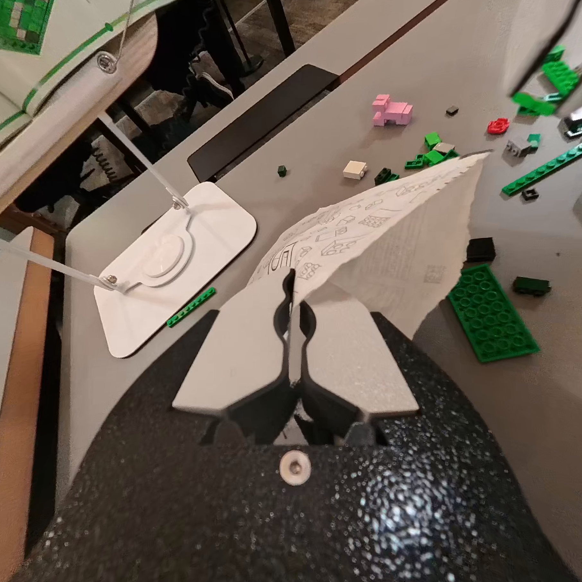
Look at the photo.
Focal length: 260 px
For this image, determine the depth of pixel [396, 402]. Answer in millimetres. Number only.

65

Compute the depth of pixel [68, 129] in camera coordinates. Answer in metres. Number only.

0.200

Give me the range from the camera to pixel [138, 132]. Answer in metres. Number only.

2.671

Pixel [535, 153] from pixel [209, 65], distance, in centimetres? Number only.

330.7

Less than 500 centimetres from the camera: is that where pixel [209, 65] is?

Yep.

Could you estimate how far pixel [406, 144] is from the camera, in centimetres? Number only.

26.9

